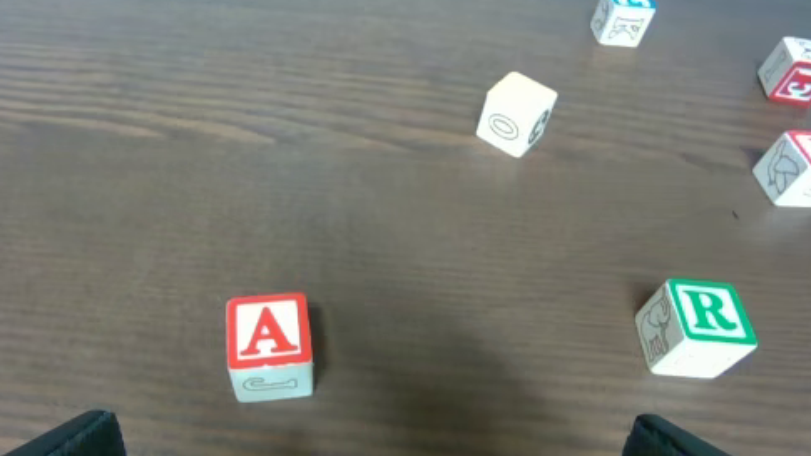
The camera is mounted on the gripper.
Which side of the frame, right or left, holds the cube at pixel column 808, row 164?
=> Right.
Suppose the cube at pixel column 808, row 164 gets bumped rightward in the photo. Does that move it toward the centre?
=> No.
